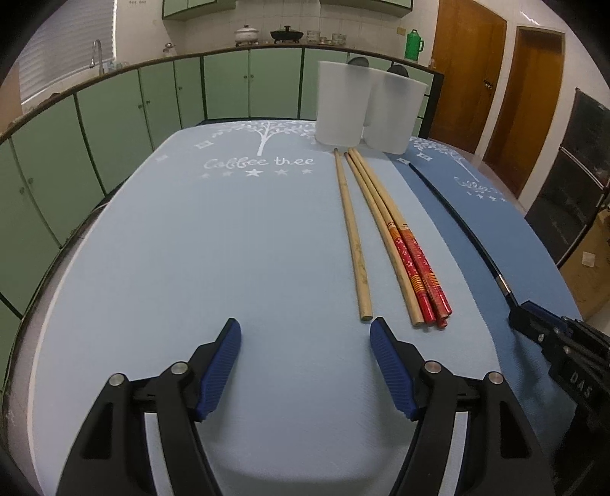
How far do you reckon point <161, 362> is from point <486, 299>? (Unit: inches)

Close to 9.2 inches.

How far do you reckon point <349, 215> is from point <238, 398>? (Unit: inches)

Close to 6.1 inches.

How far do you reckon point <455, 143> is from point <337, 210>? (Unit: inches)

Close to 117.2 inches.

